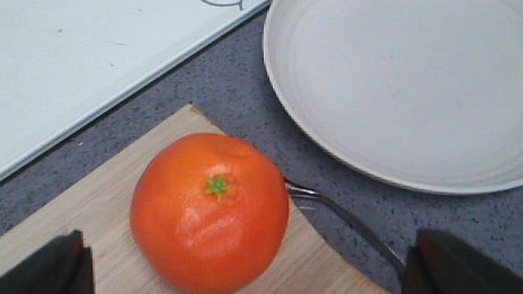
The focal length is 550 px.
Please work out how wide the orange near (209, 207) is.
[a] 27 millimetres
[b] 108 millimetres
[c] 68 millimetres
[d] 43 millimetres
c
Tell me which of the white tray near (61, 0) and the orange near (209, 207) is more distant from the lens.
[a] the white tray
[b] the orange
a
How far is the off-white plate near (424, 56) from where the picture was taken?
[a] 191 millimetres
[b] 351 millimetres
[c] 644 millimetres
b
